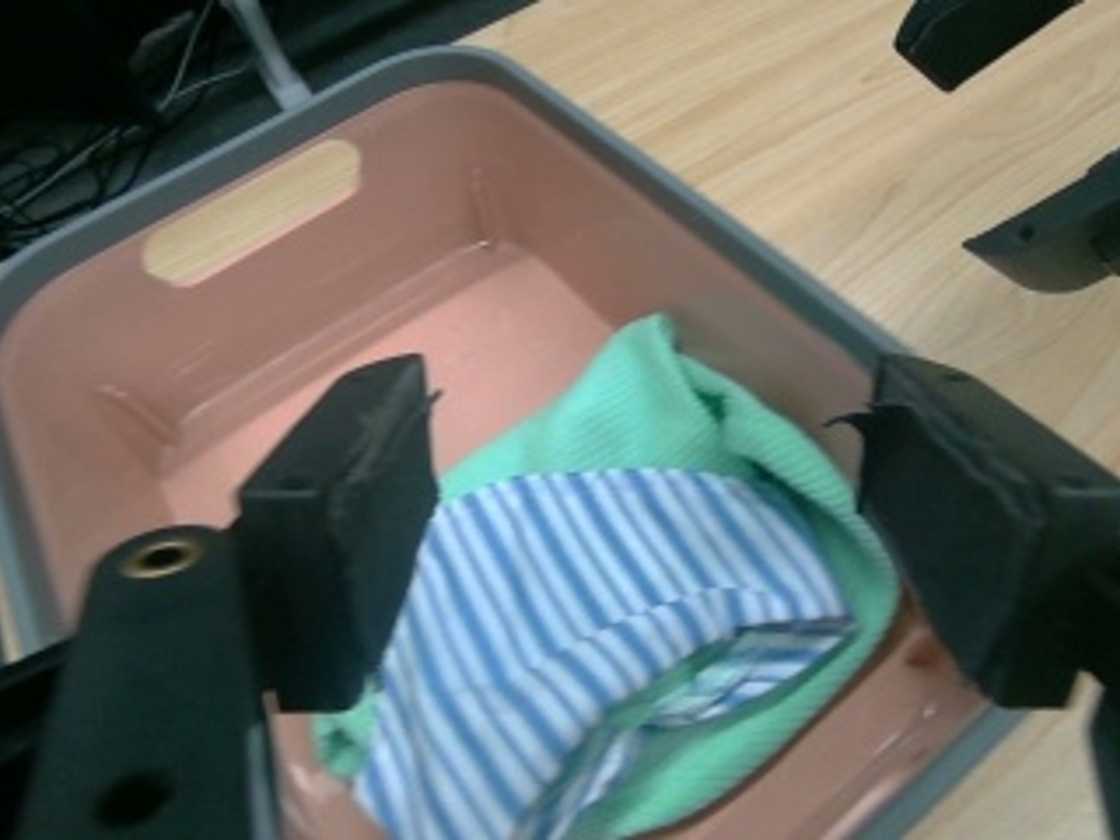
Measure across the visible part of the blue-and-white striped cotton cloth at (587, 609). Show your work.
True size ≈ 13.4 cm
Edge pixels: (367, 754), (771, 489)
Apparent size = sqrt((771 - 367)^2 + (754 - 489)^2) = 483 px
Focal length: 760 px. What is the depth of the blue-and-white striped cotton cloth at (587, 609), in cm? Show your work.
Distance from the camera = focal length * true size / apparent size = 760 * 13.4 / 483 = 21.1 cm
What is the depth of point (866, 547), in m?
0.206
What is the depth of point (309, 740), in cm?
22.3
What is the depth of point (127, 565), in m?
0.070
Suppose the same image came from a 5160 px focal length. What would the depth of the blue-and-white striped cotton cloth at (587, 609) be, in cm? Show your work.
Distance from the camera = focal length * true size / apparent size = 5160 * 13.4 / 483 = 143.2 cm
